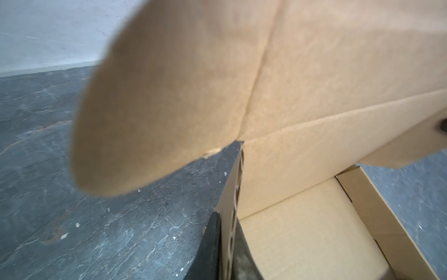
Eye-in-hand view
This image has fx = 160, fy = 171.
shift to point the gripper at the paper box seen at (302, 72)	right by 2.5 centimetres / up by 8.2 centimetres
